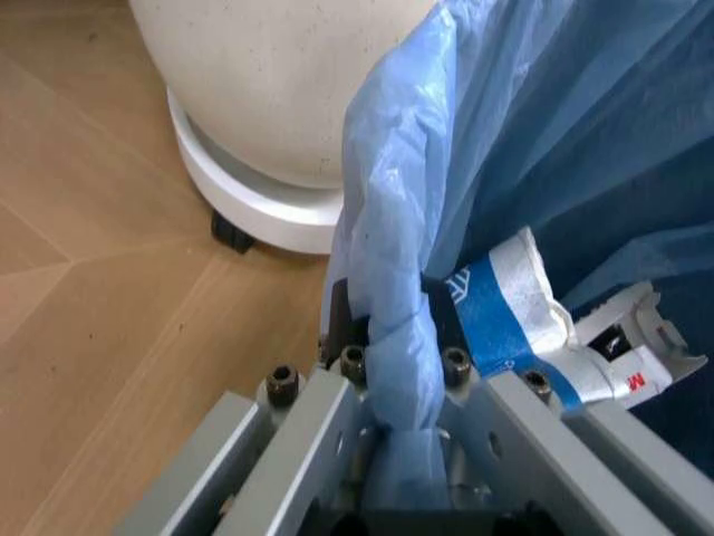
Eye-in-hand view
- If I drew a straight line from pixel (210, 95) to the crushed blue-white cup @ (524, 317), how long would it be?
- Close to 27.7 centimeters.
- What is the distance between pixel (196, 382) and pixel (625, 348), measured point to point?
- 40.2 centimeters
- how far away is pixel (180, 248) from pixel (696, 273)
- Looks like 50.1 centimeters.
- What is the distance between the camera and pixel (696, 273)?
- Looks like 18.6 centimeters.
